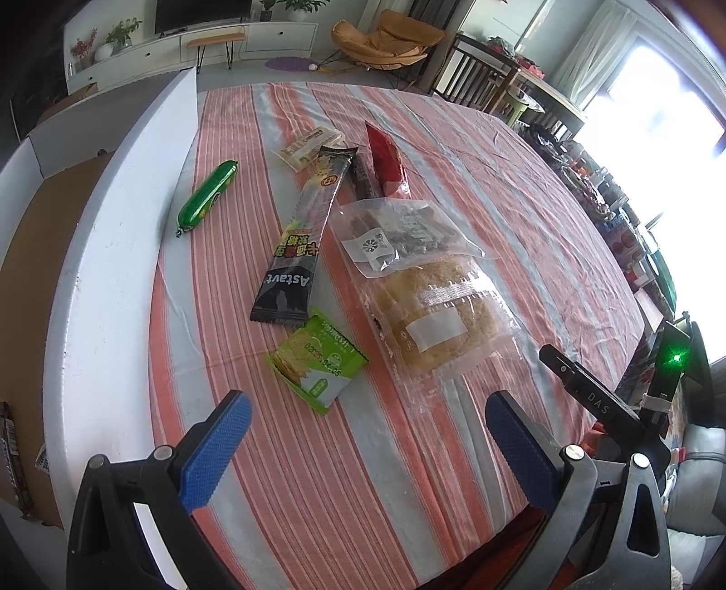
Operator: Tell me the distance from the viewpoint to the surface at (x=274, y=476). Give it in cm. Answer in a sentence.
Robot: From the lens, the surface at (x=274, y=476) is about 16cm away.
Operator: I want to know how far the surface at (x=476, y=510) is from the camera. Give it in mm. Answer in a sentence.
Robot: The camera is separated from the surface at (x=476, y=510) by 176mm.
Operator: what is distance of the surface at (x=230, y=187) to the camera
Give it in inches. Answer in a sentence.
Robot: The camera is separated from the surface at (x=230, y=187) by 10in.
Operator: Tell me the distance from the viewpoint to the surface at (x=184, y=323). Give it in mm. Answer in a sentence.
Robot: Along the camera's viewing axis, the surface at (x=184, y=323) is 179mm out.
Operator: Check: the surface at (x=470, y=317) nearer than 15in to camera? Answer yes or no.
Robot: Yes
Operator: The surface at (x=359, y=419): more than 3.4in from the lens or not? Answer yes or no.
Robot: Yes
